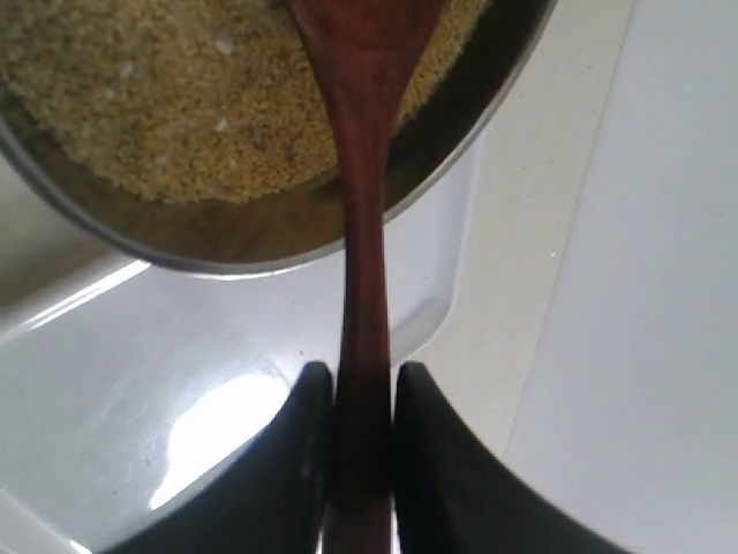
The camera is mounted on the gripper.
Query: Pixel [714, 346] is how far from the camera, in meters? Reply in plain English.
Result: The camera is separated from pixel [714, 346] by 0.427 meters.
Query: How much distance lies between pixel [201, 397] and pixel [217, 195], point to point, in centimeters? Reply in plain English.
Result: The segment joining pixel [201, 397] and pixel [217, 195] has a length of 14.7 centimeters.
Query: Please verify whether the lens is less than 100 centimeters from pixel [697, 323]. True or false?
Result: True
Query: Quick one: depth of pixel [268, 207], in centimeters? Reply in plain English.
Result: From where the picture was taken, pixel [268, 207] is about 14.7 centimeters away.
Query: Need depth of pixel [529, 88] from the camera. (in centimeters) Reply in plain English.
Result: The range from the camera to pixel [529, 88] is 30.4 centimeters.
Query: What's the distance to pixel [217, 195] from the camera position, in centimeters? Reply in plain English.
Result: The distance from the camera to pixel [217, 195] is 14.0 centimeters.
